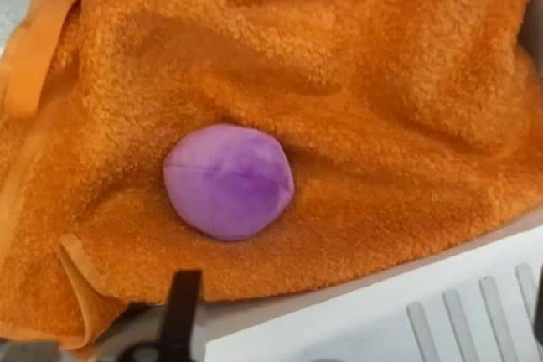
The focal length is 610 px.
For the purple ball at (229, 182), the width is 61 millimeters.
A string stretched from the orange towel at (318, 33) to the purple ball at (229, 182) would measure 81 millimeters.
